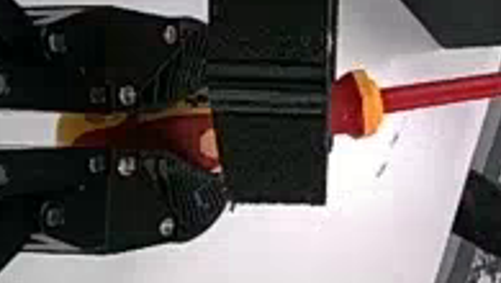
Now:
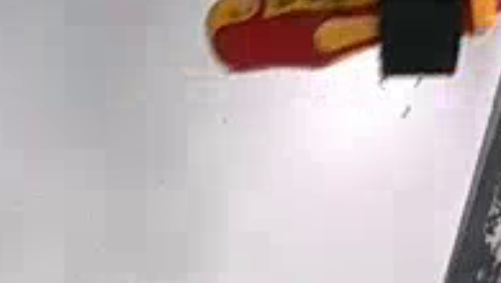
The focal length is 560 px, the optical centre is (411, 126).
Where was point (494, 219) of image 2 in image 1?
[477, 271]
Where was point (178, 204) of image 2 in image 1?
[138, 264]
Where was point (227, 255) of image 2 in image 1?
out of view
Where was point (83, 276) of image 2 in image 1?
out of view
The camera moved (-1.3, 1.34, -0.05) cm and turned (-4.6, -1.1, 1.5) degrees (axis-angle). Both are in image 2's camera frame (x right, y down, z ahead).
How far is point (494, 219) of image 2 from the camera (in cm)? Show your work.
In image 1: (477, 271)
Lens distortion: small
Without the rotation = (477, 271) rotated by (4.6, 1.1, -1.5) degrees = (490, 222)
Shift in x = 490 - 494 = -4 px, too small to triangulate
Estimated depth ~ 210.3 cm
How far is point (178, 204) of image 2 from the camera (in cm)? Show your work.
In image 1: (138, 264)
Lens distortion: small
Without the rotation = (138, 264) rotated by (4.6, 1.1, -1.5) degrees = (159, 223)
Shift in x = 159 - 178 = -19 px
Pixels from centre = 159 - 411 = -252 px
Depth = (focal length * move right - pixels from centre * move ahead) / shift = (560 * (-1.3) - (-252) * (-0.05)) / (-19) = (-728 - 12.6) / (-19) = -740.6 / (-19) = 39.0 cm
